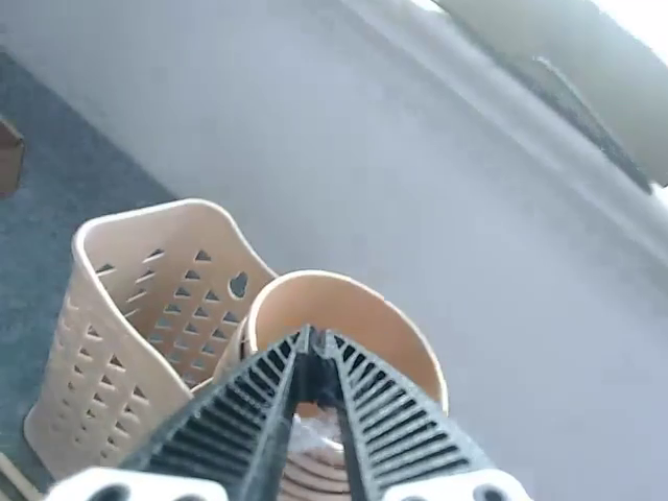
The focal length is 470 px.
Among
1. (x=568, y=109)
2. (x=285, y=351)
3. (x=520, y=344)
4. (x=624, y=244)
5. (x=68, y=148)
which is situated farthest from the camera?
(x=68, y=148)

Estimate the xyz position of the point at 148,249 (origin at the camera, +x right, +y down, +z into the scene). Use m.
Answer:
(-0.093, 0.000, 0.223)

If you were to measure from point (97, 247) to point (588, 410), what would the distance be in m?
0.374

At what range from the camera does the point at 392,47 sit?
33.3cm

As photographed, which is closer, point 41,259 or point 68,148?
point 41,259

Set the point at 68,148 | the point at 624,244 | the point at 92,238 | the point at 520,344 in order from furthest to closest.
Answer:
the point at 68,148 > the point at 520,344 > the point at 624,244 > the point at 92,238

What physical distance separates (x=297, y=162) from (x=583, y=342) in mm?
267

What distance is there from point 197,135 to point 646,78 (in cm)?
34.2

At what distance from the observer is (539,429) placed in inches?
16.00

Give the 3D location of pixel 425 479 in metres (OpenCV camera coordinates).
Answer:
(0.013, 0.038, 0.078)

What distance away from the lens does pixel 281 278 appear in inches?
7.15

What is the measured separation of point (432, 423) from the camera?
0.298 feet

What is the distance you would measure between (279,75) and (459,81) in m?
0.152

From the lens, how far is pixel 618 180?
0.893 ft

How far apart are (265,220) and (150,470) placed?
36.4 centimetres

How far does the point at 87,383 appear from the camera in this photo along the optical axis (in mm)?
200

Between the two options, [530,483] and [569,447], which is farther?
[530,483]

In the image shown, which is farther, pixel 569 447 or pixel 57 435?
pixel 569 447

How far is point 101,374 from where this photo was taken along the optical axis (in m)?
0.189

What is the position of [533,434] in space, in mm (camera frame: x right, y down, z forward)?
(163, 160, 410)

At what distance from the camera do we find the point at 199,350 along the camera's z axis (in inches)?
10.49

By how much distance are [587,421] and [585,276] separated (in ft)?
0.428

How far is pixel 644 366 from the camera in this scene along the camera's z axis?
0.347m
